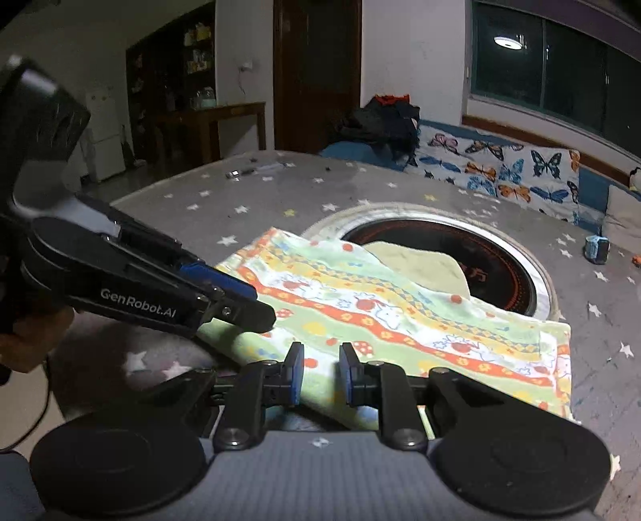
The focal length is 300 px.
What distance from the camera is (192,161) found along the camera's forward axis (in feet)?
10.712

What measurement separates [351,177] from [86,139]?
450.0cm

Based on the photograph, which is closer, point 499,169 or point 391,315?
point 391,315

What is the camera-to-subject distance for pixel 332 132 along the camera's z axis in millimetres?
1647

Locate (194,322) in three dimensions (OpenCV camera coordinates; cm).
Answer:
(-5.4, 1.9, 12.1)

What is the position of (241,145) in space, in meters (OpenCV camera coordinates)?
(-0.820, -1.380, 2.830)

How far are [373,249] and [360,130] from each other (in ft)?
4.615

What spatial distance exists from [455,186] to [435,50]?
1760mm

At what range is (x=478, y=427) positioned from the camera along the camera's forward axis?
54 mm

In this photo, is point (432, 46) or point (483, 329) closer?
point (483, 329)

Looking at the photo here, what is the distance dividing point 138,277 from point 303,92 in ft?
8.840

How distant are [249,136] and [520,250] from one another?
9.565 ft

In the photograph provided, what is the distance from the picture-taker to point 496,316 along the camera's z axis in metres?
0.220

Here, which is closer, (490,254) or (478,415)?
(478,415)

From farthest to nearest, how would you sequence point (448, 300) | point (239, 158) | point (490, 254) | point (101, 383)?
point (239, 158) > point (490, 254) > point (448, 300) > point (101, 383)

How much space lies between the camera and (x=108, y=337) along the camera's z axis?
206mm

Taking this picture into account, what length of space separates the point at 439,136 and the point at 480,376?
1919mm

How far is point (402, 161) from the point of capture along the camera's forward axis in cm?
177.6

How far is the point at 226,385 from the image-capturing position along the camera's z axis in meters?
0.087

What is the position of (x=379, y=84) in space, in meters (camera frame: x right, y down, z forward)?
(0.447, -1.441, 1.855)

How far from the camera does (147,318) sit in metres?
0.106

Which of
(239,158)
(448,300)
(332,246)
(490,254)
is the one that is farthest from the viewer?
(239,158)

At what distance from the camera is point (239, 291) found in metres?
0.174
